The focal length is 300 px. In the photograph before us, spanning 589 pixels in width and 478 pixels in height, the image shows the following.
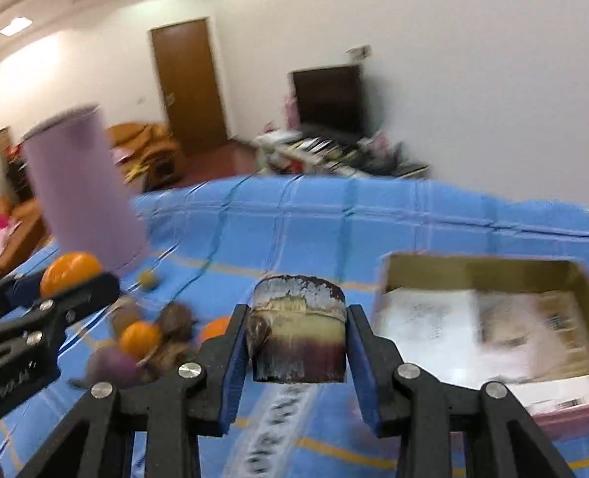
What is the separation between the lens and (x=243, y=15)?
8.594ft

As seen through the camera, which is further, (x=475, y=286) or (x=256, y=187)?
(x=256, y=187)

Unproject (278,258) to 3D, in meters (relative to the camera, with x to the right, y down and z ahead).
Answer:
(-0.017, 0.021, 0.322)

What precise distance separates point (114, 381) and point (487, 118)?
4.701 feet

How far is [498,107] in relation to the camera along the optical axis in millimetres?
960

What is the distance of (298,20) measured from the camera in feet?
6.187

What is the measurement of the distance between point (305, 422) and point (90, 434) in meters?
0.152

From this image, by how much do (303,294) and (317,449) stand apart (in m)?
0.120

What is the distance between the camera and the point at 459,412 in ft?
0.198

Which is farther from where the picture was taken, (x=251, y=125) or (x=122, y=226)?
(x=251, y=125)

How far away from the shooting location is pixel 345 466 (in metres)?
0.138

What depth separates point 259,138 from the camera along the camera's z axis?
92.14 inches

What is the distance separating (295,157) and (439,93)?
3.310 feet

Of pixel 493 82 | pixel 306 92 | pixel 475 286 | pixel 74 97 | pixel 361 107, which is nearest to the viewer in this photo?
pixel 475 286

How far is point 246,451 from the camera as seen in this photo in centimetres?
15.1

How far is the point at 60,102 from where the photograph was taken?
2902 mm

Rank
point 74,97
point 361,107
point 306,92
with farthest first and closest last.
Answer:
point 74,97 > point 306,92 > point 361,107

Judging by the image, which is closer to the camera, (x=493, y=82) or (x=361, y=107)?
(x=493, y=82)

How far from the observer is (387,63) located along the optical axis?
139.8 centimetres

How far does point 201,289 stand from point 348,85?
161.3cm

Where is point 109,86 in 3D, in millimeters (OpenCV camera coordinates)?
(-2572, -2102, 3195)

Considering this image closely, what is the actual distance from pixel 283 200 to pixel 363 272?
0.126m

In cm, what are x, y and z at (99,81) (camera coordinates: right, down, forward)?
(-269.4, -216.9, 309.1)
